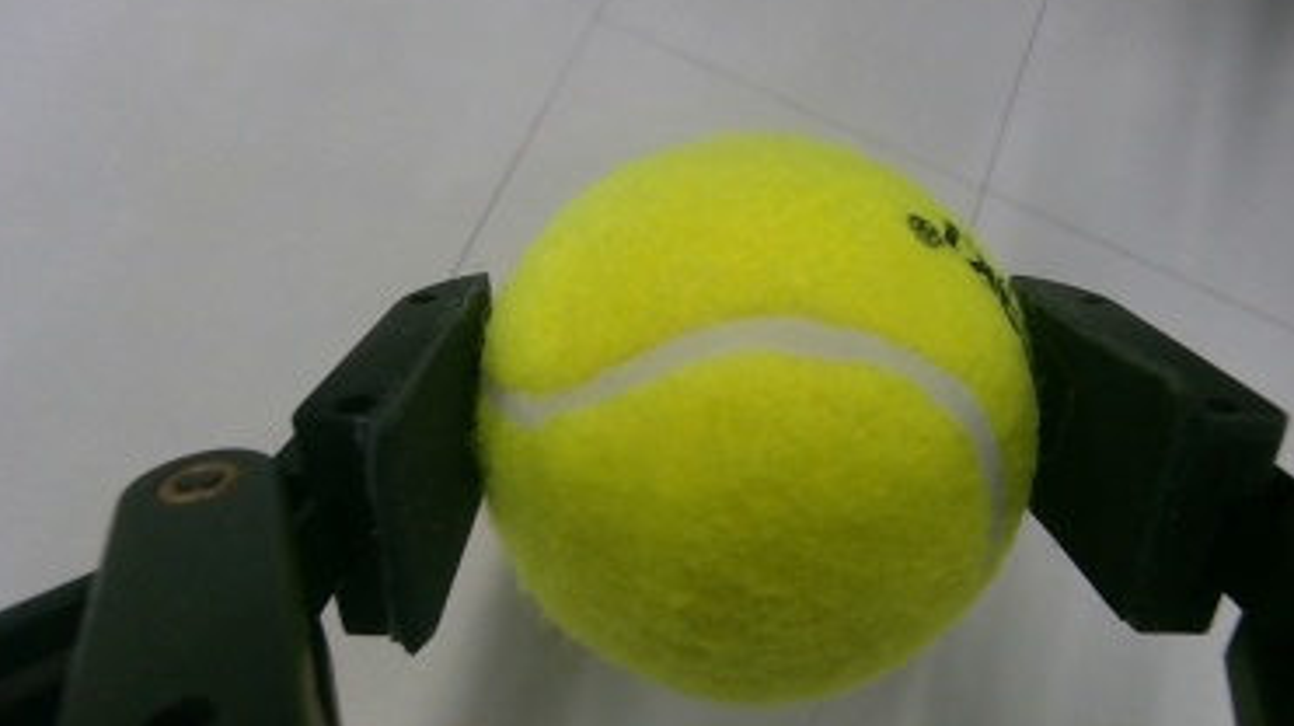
### Planning a pinch grasp on the tennis ball @ (755, 413): how wide is it? Reply in plain English.
The width of the tennis ball @ (755, 413) is 6.6 centimetres.

### I'd like the distance from the camera to the tennis ball @ (755, 413). Reply in plain English.
Looking through the camera, the tennis ball @ (755, 413) is about 7.6 centimetres away.

